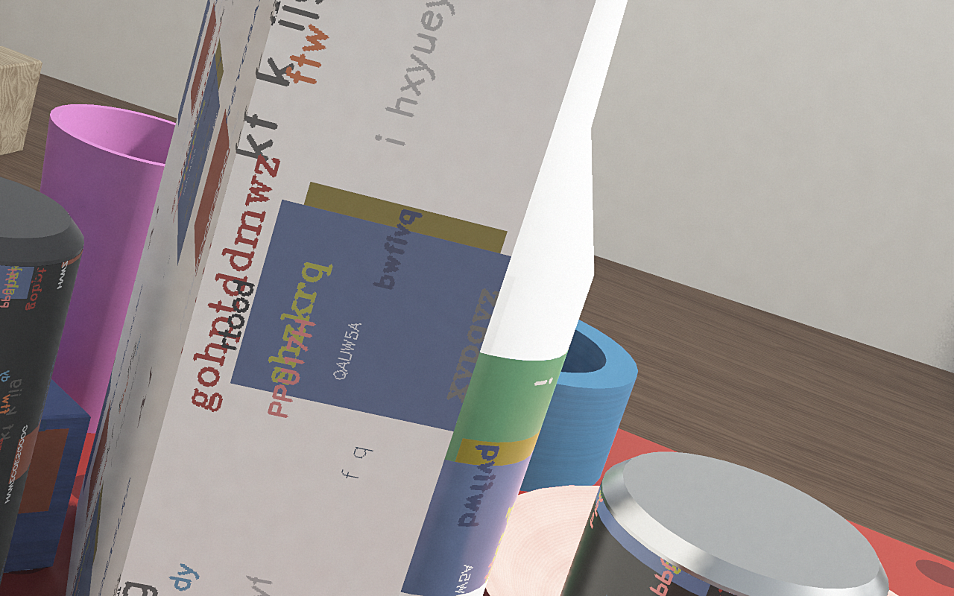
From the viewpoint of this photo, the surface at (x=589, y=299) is 3692 millimeters away.
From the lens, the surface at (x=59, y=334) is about 375 millimeters away.
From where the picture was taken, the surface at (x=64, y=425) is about 469 millimeters away.
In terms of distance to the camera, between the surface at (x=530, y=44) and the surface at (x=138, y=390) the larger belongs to the surface at (x=138, y=390).
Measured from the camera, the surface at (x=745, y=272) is 4061 millimeters away.
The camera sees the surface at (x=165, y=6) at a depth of 4019 millimeters.
